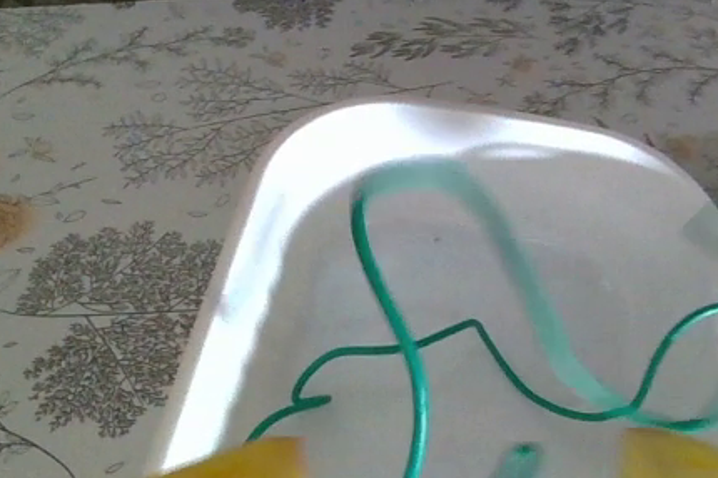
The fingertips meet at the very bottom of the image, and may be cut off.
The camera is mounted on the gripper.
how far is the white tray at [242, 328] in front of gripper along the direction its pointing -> 10.2 cm
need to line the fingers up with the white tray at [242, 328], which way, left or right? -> Left
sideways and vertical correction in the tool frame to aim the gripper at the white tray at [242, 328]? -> Left 6.7 cm and down 4.7 cm
